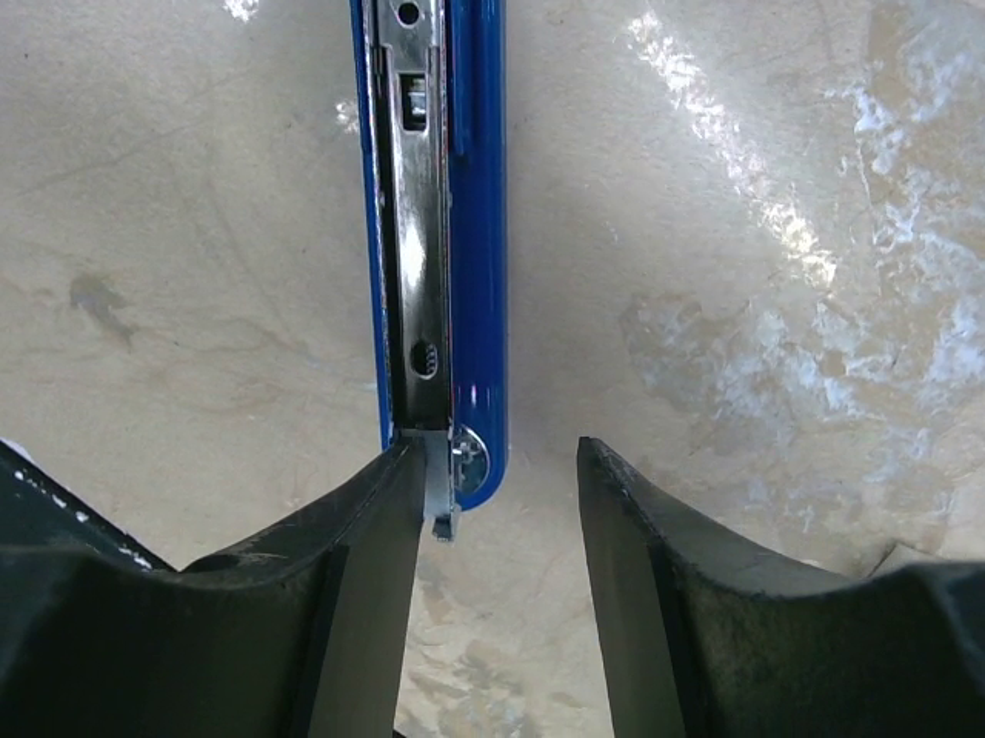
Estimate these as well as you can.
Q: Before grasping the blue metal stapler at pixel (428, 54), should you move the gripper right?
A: no
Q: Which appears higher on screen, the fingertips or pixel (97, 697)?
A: the fingertips
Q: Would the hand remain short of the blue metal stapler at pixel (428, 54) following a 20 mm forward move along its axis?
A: yes
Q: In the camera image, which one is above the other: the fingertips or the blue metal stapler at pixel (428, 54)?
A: the blue metal stapler at pixel (428, 54)
